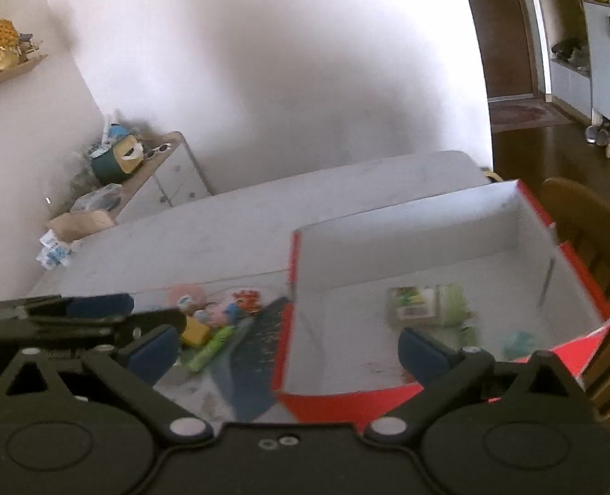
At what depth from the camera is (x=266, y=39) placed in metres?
1.076

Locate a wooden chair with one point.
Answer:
(607,257)

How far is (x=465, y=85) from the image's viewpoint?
1.104 meters

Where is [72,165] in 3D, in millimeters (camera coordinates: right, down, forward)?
(-861, -311, 1027)

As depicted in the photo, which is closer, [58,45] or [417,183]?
[417,183]

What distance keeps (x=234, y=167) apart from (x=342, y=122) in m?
0.514

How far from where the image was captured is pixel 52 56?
97.6 centimetres

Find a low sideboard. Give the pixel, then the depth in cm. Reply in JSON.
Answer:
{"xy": [145, 179], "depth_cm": 110.1}

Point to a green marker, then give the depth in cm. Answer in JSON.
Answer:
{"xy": [210, 346], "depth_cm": 42.1}

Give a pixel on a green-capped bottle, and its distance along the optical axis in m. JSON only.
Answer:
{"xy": [426, 305], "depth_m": 0.330}

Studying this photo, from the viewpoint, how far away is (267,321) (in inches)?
17.57

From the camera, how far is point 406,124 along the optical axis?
1.246 m

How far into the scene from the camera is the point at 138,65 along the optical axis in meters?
1.146

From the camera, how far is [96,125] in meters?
1.249

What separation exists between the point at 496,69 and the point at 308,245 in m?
2.830

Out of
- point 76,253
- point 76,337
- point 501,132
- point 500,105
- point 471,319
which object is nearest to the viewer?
point 76,337

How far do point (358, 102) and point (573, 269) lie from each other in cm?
114.4

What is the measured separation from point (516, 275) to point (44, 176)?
4.311ft

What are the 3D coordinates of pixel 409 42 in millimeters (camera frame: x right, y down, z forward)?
(385, -742, 1030)

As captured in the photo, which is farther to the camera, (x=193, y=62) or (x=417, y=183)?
(x=193, y=62)

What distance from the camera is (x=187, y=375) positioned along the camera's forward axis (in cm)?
41.2
